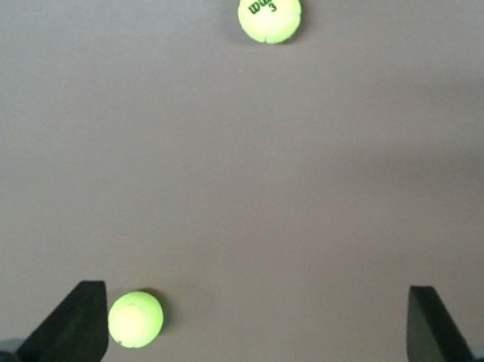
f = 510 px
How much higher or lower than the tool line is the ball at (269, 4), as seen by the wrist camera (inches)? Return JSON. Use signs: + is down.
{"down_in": -6.0}
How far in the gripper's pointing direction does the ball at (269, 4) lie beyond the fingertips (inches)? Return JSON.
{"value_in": 15.5}
